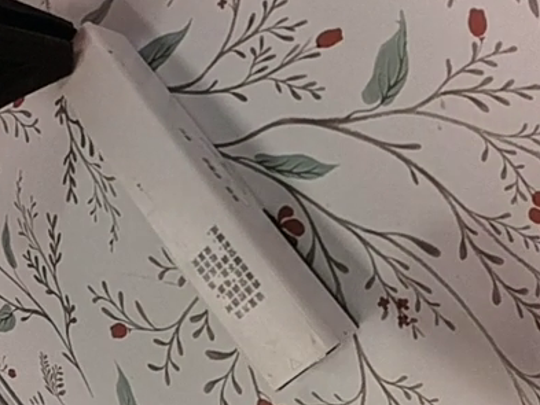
(1) i need the depth for the point at (280, 229)
Solution: 0.160 metres.
(2) i need the depth for the point at (41, 153)
Solution: 0.214 metres.
(3) i need the depth for the point at (220, 78)
Solution: 0.169 metres.
(4) i need the depth for the point at (353, 39)
Solution: 0.147 metres.
(5) i need the depth for the point at (13, 61)
Solution: 0.145 metres.
